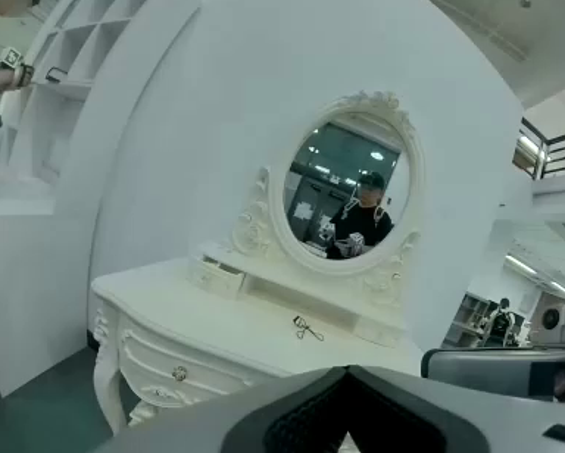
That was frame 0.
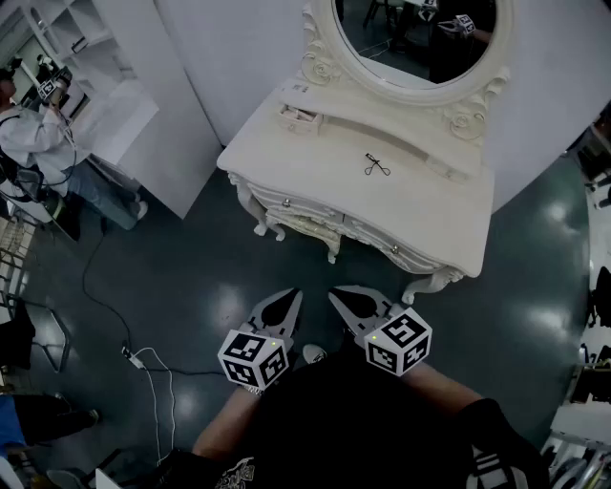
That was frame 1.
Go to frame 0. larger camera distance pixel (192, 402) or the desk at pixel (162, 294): The desk at pixel (162, 294)
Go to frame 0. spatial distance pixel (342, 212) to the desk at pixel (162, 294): 25.1 inches
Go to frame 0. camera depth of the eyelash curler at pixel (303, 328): 23.9 inches
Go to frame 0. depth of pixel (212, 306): 22.7 inches
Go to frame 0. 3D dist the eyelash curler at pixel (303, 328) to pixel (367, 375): 22.7 inches
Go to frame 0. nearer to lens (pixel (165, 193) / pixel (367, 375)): Pixel (367, 375)
